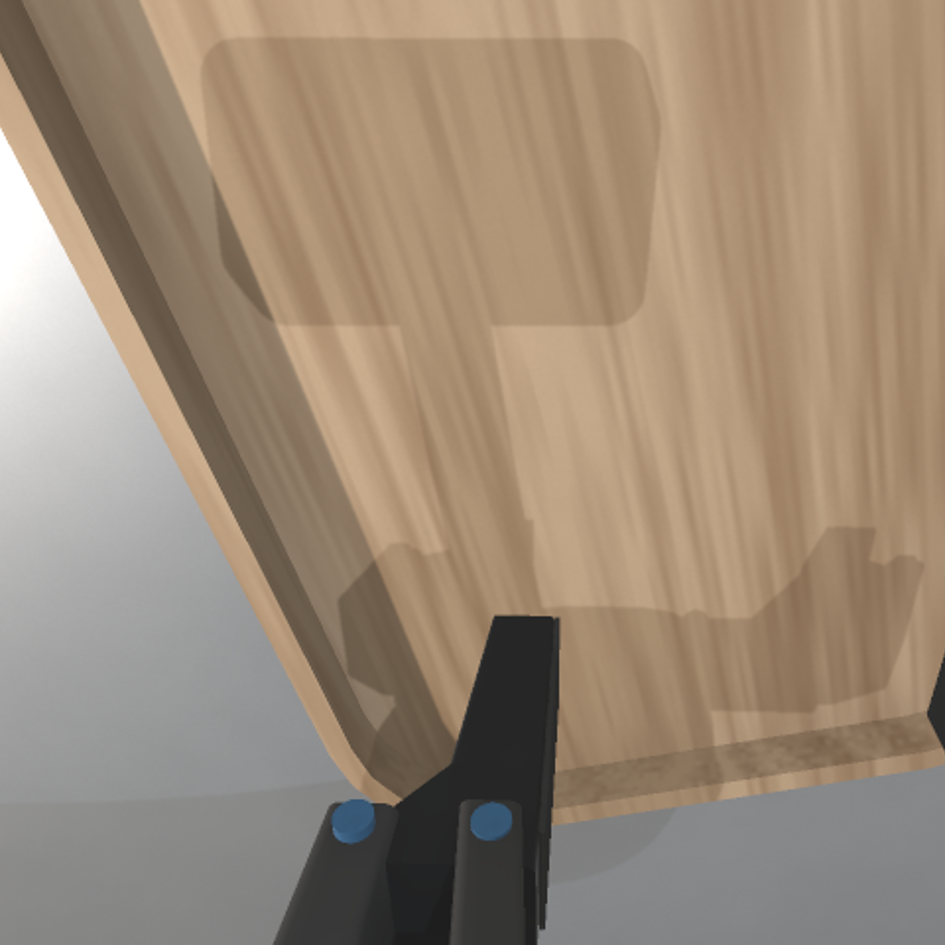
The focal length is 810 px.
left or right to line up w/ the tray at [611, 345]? left
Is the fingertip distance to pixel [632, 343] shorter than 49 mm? no
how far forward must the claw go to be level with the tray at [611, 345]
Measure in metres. 0.049 m
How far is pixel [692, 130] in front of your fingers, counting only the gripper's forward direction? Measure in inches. 1.9 in
